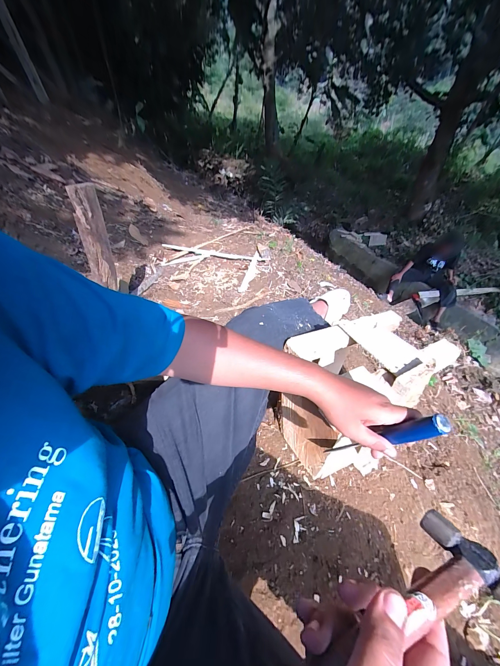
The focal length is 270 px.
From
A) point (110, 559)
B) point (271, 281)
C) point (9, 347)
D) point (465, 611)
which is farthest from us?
point (271, 281)

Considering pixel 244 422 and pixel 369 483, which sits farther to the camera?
pixel 369 483

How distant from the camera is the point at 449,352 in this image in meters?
0.529

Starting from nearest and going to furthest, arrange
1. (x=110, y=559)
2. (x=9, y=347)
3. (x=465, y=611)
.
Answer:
(x=9, y=347)
(x=110, y=559)
(x=465, y=611)

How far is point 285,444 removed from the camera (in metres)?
0.644

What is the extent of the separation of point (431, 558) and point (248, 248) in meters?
1.443

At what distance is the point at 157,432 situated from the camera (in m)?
0.401

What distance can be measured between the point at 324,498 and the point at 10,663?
52.4 cm

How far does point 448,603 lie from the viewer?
6.81 inches

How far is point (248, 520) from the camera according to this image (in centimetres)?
52.9

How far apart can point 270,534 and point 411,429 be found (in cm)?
36.5

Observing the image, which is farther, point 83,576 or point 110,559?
point 110,559

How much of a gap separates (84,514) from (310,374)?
276 mm

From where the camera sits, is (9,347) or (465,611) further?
(465,611)

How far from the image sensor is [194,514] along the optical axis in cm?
32.5

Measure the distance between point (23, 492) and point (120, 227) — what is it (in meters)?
1.479

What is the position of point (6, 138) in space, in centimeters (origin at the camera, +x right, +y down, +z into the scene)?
(-155.6, -124.2, 170.2)

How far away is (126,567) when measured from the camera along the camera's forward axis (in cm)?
22.9

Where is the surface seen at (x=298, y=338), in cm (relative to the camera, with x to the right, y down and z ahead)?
(9.6, 1.0, 52.2)

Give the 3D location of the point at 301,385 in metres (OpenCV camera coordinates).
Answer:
(0.069, 0.070, 0.359)

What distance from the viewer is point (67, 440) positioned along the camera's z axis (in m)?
0.214

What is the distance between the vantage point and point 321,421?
1.602 feet

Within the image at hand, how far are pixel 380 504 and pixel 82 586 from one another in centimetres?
58.9
